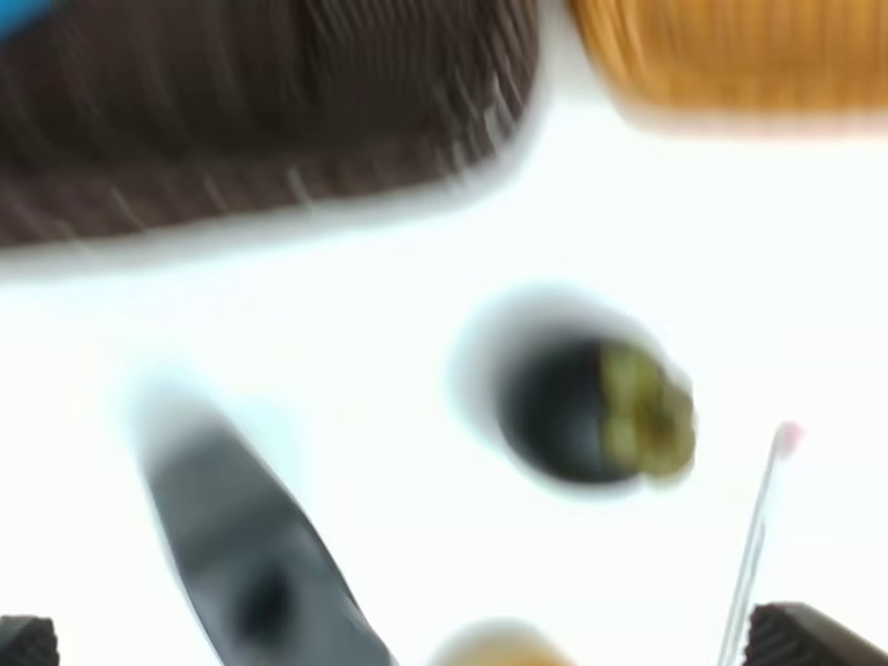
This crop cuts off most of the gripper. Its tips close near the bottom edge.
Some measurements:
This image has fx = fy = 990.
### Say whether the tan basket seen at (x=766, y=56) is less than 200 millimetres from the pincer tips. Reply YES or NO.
NO

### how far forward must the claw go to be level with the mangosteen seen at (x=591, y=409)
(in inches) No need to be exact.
7 inches

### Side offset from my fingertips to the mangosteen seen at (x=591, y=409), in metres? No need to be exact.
0.07 metres right

